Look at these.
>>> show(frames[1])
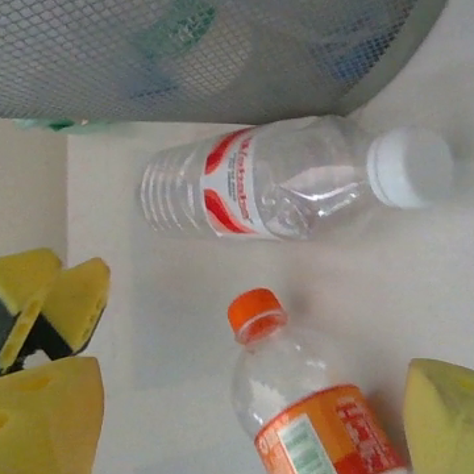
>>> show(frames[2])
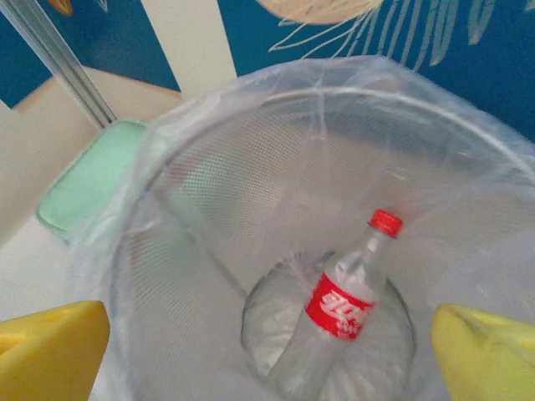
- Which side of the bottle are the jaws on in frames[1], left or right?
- Left
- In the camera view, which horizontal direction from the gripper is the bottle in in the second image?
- Right
